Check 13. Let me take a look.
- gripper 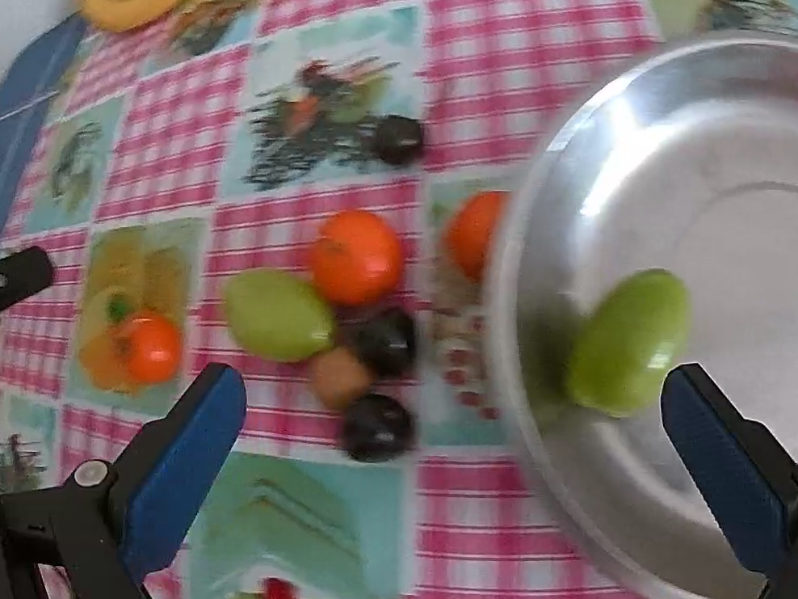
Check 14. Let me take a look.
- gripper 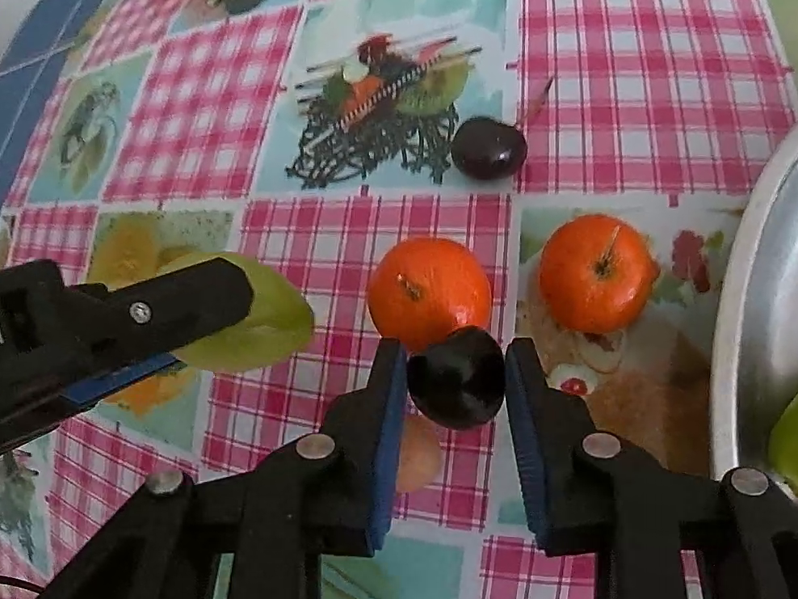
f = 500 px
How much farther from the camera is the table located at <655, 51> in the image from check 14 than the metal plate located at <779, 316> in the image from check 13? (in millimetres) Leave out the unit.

31

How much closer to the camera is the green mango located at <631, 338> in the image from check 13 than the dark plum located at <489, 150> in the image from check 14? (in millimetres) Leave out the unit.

29

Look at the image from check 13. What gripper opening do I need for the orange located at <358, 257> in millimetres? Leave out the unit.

39

